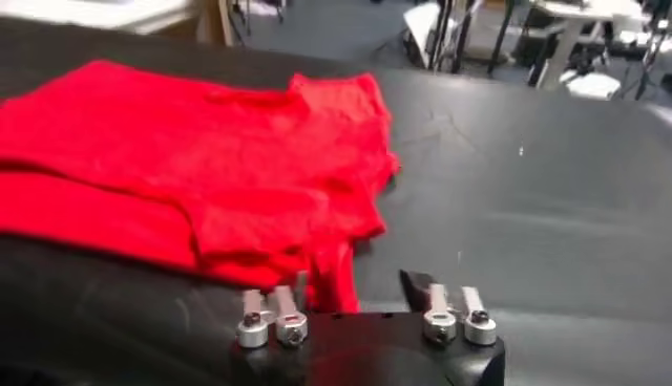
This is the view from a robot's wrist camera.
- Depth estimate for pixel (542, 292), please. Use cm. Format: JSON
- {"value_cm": 27.3}
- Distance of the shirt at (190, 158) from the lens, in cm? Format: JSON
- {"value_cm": 36.0}
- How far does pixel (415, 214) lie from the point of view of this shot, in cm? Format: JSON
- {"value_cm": 33.8}
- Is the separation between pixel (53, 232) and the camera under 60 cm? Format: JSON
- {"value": true}
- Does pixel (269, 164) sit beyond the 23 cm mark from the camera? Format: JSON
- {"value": true}
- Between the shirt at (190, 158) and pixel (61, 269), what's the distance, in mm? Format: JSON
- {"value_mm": 148}
